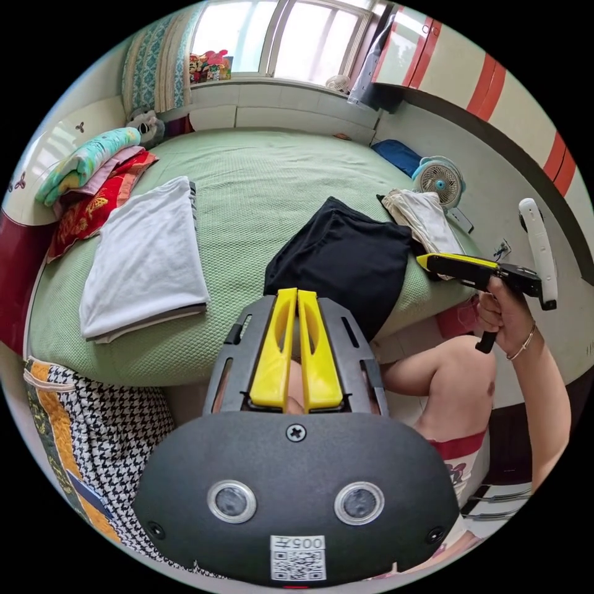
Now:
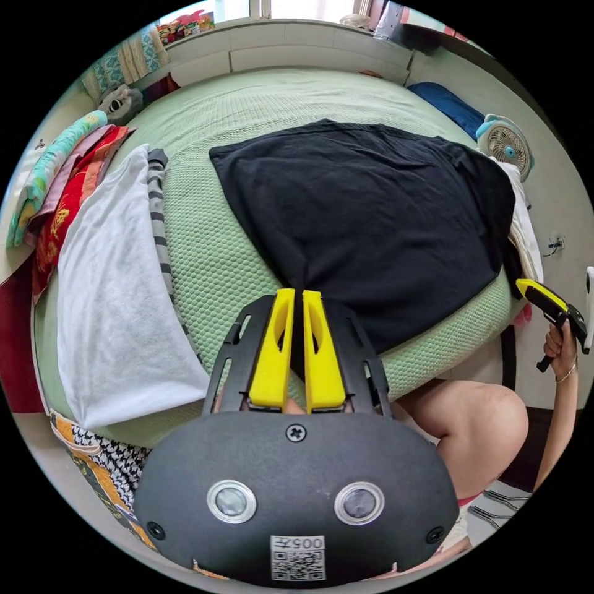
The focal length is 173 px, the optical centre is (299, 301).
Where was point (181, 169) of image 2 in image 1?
[204, 198]
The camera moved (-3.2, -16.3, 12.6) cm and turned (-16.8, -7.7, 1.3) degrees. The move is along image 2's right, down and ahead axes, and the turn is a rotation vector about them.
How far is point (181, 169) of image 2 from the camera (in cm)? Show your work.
In image 1: (204, 198)
Lens distortion: too large to triangulate
Depth ≈ 18.4 cm
